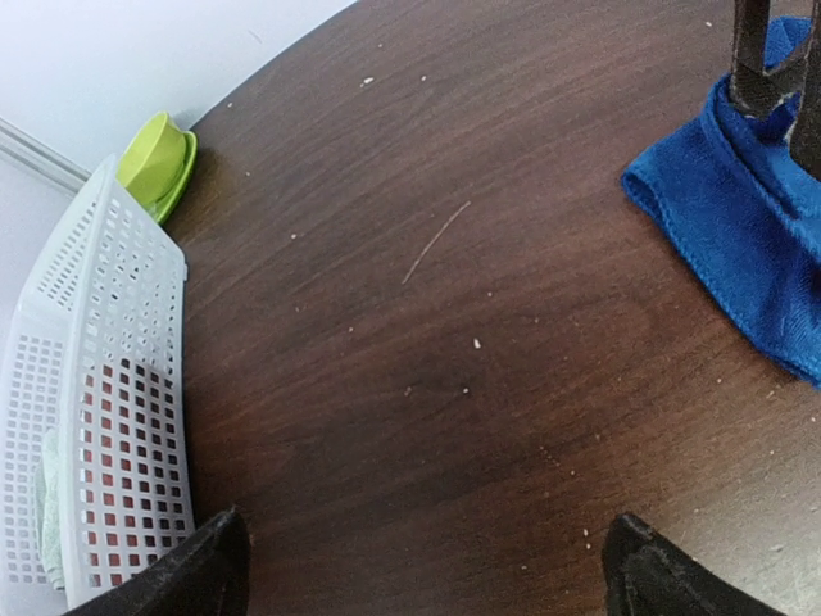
Between saying the white perforated basket at [93, 366] is on the photo's right and saying it is on the photo's left, which is the mistake, the second or the first?
Answer: the first
Which way should the lime-green bowl at [152, 161] slide to reach the nearer side edge of the photo, right or left?
Answer: left
A card covers exactly one half of the image, right or left. Which half must it be if the part of the white perforated basket at [93, 366] is showing?
Answer: right
Would shoving the royal blue towel at [720, 185] leftward bring it closer to the middle of the picture?
Answer: yes
